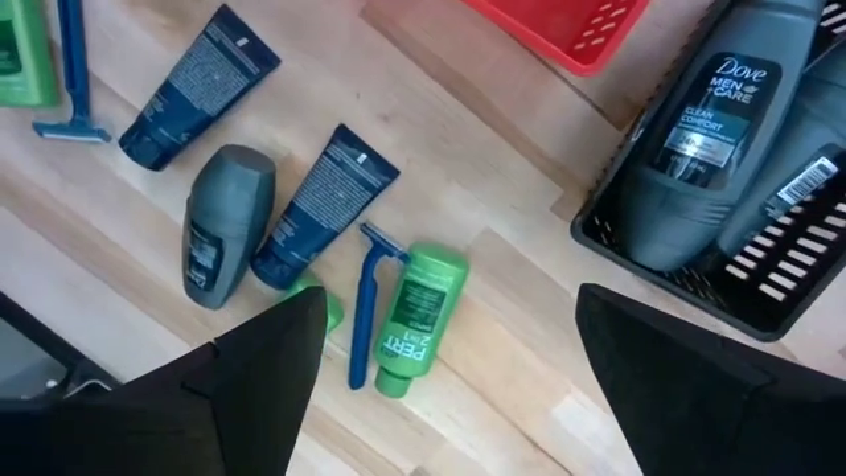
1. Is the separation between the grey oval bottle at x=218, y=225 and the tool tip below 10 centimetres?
No.
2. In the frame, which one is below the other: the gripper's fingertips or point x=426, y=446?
Point x=426, y=446.
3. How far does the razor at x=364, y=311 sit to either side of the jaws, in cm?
left by 4.5
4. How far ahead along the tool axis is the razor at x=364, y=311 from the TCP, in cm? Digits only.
13.5
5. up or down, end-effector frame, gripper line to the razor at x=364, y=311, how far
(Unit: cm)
down by 8.0
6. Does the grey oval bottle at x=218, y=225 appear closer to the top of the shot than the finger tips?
Yes.
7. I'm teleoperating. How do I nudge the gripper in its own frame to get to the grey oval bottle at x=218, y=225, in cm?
left by 12.3, down by 2.3, forward by 12.9
